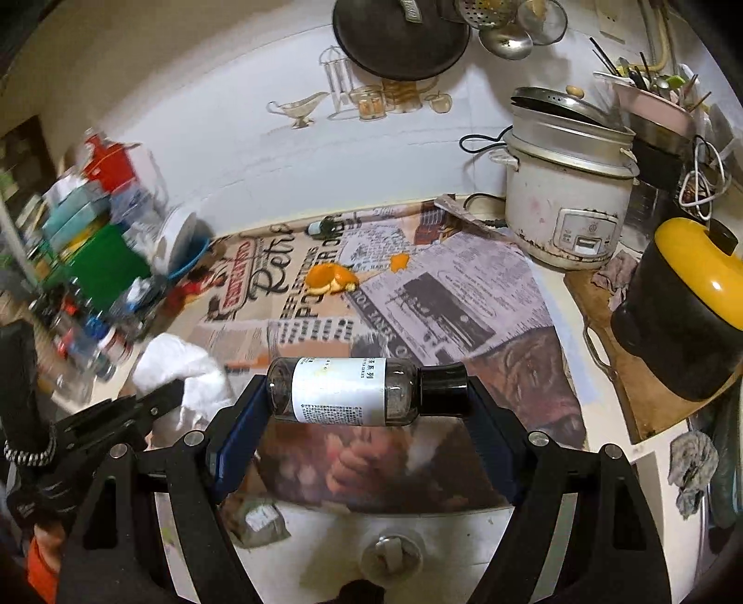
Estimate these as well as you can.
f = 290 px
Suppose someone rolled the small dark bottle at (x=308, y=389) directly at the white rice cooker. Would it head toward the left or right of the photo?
Right.
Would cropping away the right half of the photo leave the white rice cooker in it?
No.
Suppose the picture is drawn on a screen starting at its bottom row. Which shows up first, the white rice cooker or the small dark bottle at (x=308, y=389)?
The small dark bottle.
